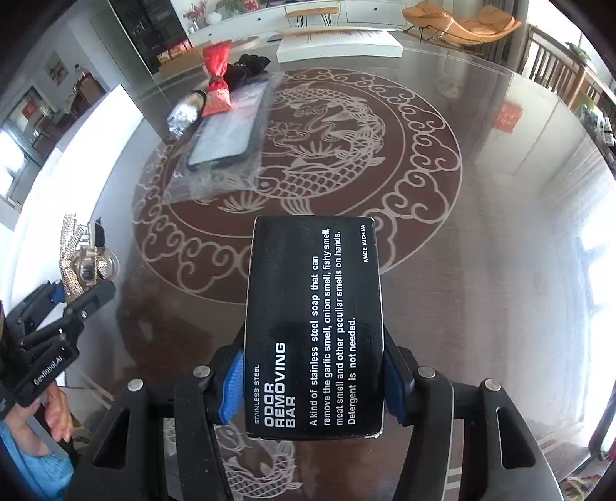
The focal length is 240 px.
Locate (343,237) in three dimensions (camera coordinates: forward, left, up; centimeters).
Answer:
(11.0, -1.5, 1.2)

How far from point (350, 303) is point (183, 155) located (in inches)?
10.11

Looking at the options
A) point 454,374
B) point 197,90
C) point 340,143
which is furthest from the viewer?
point 197,90

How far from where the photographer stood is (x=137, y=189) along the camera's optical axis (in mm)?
227

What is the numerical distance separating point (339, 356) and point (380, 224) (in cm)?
10.4

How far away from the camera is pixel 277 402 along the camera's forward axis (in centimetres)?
8.3

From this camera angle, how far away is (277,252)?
10.8cm

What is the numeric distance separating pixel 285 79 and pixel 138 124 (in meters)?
0.31

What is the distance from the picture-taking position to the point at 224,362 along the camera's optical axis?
81 millimetres

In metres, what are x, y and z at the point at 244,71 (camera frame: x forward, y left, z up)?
(0.239, 0.093, 0.268)

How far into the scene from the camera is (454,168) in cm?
17.1

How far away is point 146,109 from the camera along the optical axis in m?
0.34

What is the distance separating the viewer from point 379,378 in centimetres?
8.7

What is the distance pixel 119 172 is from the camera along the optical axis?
25.8cm

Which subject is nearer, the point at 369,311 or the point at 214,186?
the point at 369,311

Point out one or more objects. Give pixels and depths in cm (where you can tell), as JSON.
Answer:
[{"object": "black cloth", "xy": [246, 69], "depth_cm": 24.2}, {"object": "flat white box", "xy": [339, 42]}, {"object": "black box", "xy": [316, 324], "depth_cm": 9.6}]

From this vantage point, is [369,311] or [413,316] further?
[413,316]

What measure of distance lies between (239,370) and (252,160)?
18.5 centimetres
